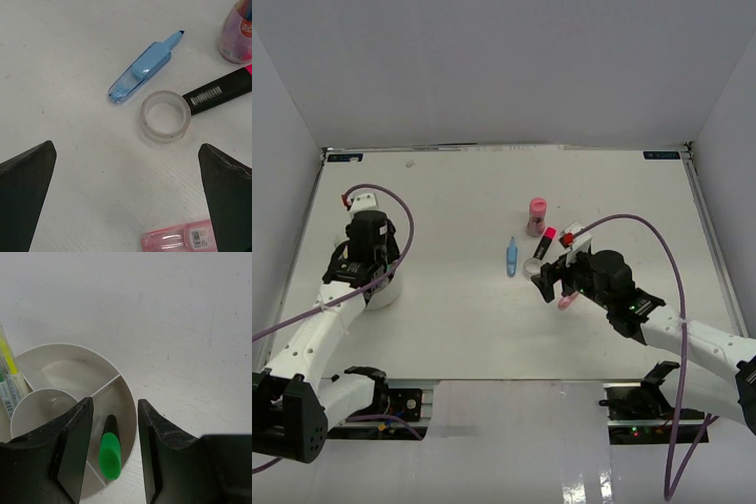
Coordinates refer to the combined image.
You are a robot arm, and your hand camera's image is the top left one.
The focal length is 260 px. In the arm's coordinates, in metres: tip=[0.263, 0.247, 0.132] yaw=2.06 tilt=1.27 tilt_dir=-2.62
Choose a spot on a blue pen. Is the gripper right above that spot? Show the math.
Blue pen: at (141, 70)
Going straight down, the gripper lands at: (140, 181)
Offset right in the picture ≈ 0.002 m
Offset up in the picture ≈ 0.114 m
Picture right, in the arm's axes = (cos(yaw), sin(yaw)) = (cos(2.06), sin(2.06)) = (-0.470, 0.883)
Picture up, in the arm's axes = (-sin(yaw), cos(yaw)) = (-0.883, -0.470)
Move = offset right × picture right + offset up × picture up = 0.002 × (-0.470, 0.883) + 0.114 × (-0.883, -0.470) = (-0.102, -0.052) m
Target = tip + move = (0.263, 0.247) + (-0.102, -0.052) = (0.161, 0.195) m
Length of the move = √((-0.102)² + (-0.052)²) = 0.114 m
Lined up (within 0.02 m)? 0.114 ≥ 0.02, so no
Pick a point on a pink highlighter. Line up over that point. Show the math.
Pink highlighter: at (180, 240)
Going straight down, the gripper lands at: (140, 181)
Offset right in the picture ≈ 0.037 m
Offset up in the picture ≈ -0.052 m
Picture right, in the arm's axes = (cos(yaw), sin(yaw)) = (cos(2.06), sin(2.06)) = (-0.470, 0.883)
Picture up, in the arm's axes = (-sin(yaw), cos(yaw)) = (-0.883, -0.470)
Move = offset right × picture right + offset up × picture up = 0.037 × (-0.470, 0.883) + (-0.052) × (-0.883, -0.470) = (0.029, 0.057) m
Target = tip + move = (0.263, 0.247) + (0.029, 0.057) = (0.292, 0.304) m
Length of the move = √(0.029² + 0.057²) = 0.064 m
Already lined up (within 0.02 m)? 0.064 ≥ 0.02, so no
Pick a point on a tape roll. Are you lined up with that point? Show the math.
Tape roll: at (165, 135)
Going straight down, the gripper lands at: (140, 181)
Offset right in the picture ≈ 0.025 m
Offset up in the picture ≈ 0.041 m
Picture right, in the arm's axes = (cos(yaw), sin(yaw)) = (cos(2.06), sin(2.06)) = (-0.470, 0.883)
Picture up, in the arm's axes = (-sin(yaw), cos(yaw)) = (-0.883, -0.470)
Move = offset right × picture right + offset up × picture up = 0.025 × (-0.470, 0.883) + 0.041 × (-0.883, -0.470) = (-0.048, 0.003) m
Target = tip + move = (0.263, 0.247) + (-0.048, 0.003) = (0.215, 0.250) m
Length of the move = √((-0.048)² + 0.003²) = 0.048 m
Lined up (within 0.02 m)? 0.048 ≥ 0.02, so no
